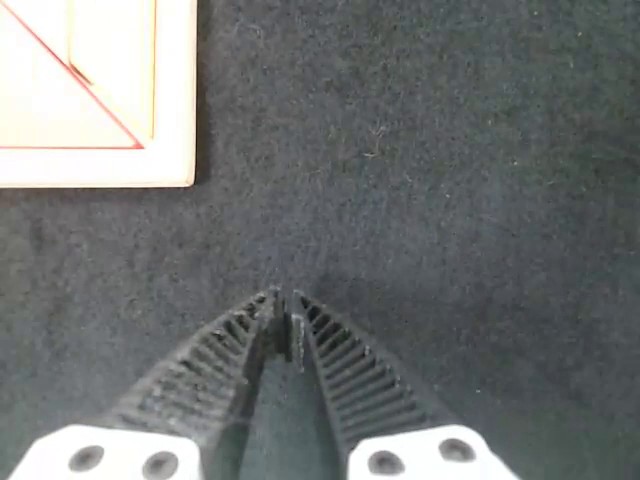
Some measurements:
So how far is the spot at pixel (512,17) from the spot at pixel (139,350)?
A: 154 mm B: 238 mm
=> A
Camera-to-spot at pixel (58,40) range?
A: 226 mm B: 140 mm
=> B
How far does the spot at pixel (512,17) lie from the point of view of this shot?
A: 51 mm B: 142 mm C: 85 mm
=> B
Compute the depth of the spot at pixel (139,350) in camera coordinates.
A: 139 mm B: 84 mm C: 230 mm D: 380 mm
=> A
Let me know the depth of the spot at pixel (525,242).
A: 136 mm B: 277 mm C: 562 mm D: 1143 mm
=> A
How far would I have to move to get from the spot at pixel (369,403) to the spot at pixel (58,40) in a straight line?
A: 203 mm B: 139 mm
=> B
